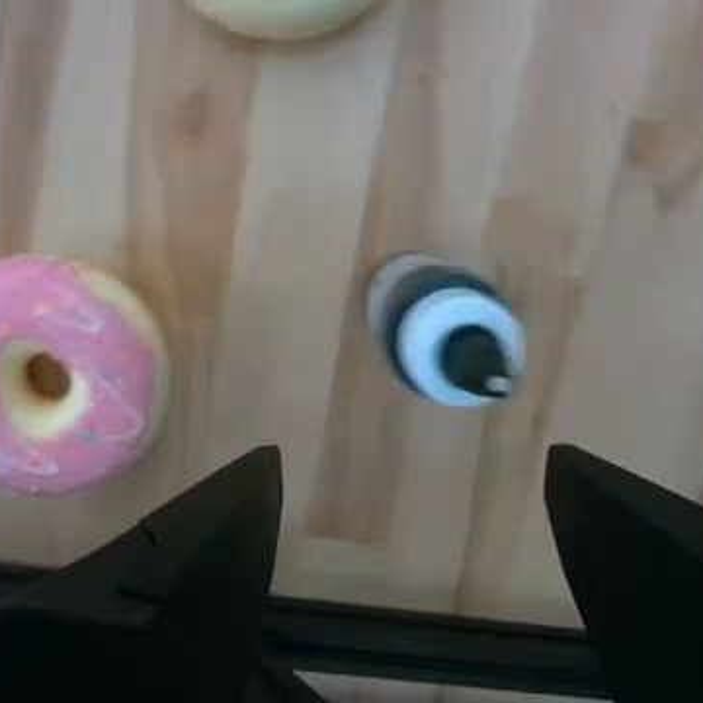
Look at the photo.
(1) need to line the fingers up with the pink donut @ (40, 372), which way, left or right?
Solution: Left
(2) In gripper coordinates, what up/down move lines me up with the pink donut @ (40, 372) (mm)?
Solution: 23 mm down
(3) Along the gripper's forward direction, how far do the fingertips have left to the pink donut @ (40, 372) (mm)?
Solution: Roughly 105 mm
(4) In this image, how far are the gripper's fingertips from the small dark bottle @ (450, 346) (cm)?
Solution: Roughly 4.1 cm
